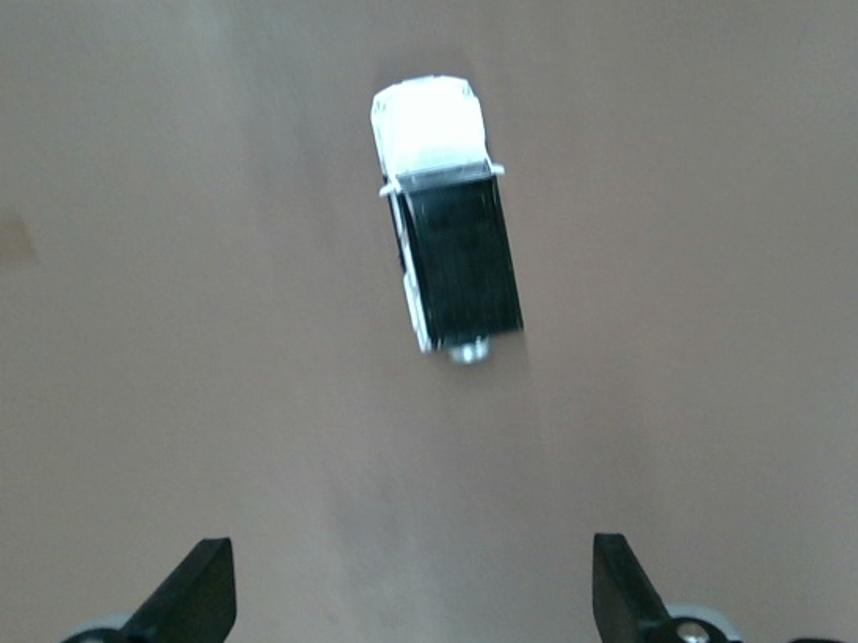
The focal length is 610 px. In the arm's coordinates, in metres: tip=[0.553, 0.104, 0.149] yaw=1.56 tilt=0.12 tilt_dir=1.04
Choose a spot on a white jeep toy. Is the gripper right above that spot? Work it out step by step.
White jeep toy: pixel (444, 212)
Spot straight below the gripper: (403, 395)
Offset right in the image ~ 0.020 m
Offset up in the image ~ 0.092 m
Image right, in the arm's axes = (cos(yaw), sin(yaw)) = (cos(1.56), sin(1.56)) = (0.011, 1.000)
Image up, in the arm's axes = (-sin(yaw), cos(yaw)) = (-1.000, 0.011)
Move = offset right * image right + offset up * image up = 0.020 * (0.011, 1.000) + 0.092 * (-1.000, 0.011) = (-0.092, 0.021) m
New position = tip + move = (0.553, 0.104) + (-0.092, 0.021) = (0.461, 0.125) m
Distance to move = sqrt((-0.092)**2 + 0.021**2) = 0.094 m
Lined up (within 0.02 m)? 0.094 >= 0.02, so no
